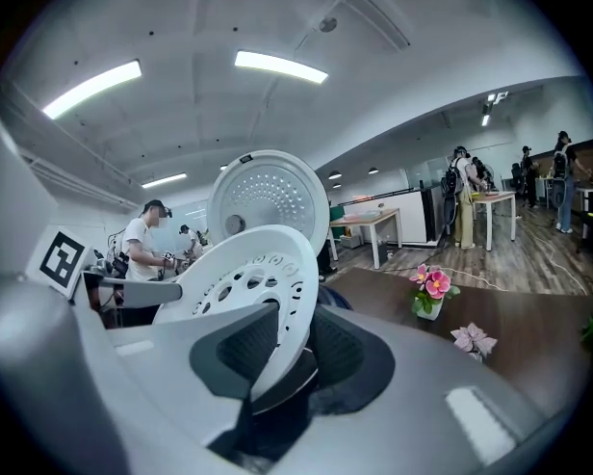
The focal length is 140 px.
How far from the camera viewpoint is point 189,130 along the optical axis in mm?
2493

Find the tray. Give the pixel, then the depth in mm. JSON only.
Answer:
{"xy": [245, 278], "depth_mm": 159}

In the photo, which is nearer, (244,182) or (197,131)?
(244,182)

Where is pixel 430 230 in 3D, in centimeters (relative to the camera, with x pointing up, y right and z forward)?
(9.6, 220.7, 189.3)

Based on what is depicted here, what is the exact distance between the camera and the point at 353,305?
44.0 cm

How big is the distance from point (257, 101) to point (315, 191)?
12.069 ft

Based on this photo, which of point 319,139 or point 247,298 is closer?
point 247,298

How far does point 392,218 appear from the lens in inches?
92.63

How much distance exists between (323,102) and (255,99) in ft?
5.10

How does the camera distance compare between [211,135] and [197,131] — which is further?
[211,135]

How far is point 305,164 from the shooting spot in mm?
241

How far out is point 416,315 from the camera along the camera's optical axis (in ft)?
0.99

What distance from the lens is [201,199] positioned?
4.33 meters

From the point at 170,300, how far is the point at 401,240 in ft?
9.98

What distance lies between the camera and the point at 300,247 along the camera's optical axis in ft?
0.41

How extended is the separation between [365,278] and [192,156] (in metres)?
5.30

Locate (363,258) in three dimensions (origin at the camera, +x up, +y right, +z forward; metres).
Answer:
(-0.376, 1.173, 2.417)

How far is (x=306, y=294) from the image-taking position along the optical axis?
0.10 m
